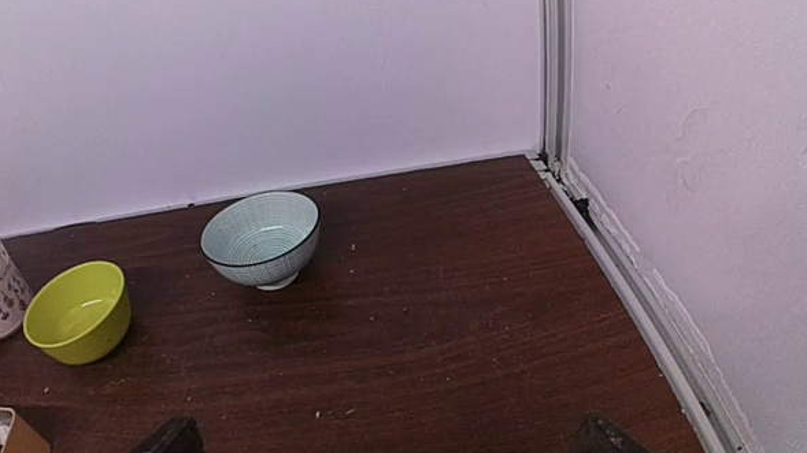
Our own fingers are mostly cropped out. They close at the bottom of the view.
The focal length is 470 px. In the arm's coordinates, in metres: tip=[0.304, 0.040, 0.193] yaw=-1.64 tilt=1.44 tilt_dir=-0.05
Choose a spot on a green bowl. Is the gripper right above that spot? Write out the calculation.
Green bowl: at (78, 316)
Going straight down, the gripper lands: below the image
Offset right in the image: about -0.331 m
Offset up in the image: about 0.221 m
Image right, in the arm's axes = (cos(yaw), sin(yaw)) = (cos(-1.64), sin(-1.64)) = (-0.069, -0.998)
Image up, in the arm's axes = (-sin(yaw), cos(yaw)) = (0.998, -0.069)
Move = offset right * image right + offset up * image up = -0.331 * (-0.069, -0.998) + 0.221 * (0.998, -0.069) = (0.243, 0.315) m
New position = tip + move = (0.304, 0.040) + (0.243, 0.315) = (0.547, 0.355) m
Length of the move = sqrt(0.243^2 + 0.315^2) = 0.398 m
Lined up (within 0.02 m)? 0.398 >= 0.02, so no
